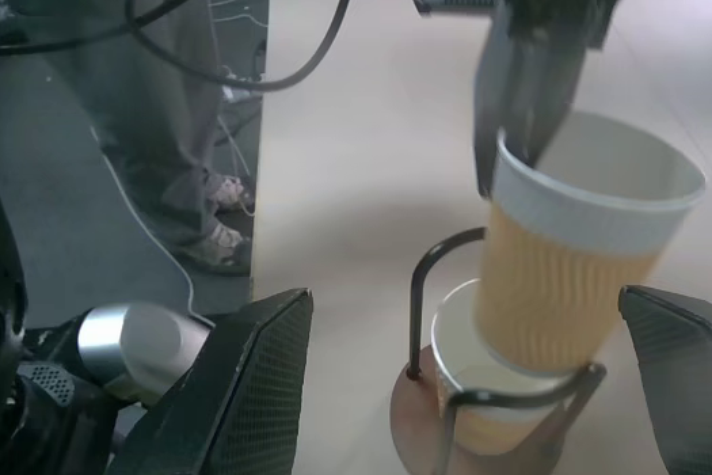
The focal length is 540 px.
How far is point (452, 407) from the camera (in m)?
0.225
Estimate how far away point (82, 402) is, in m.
0.411
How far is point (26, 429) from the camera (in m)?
0.354
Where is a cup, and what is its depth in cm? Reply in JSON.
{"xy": [583, 221], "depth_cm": 15.5}
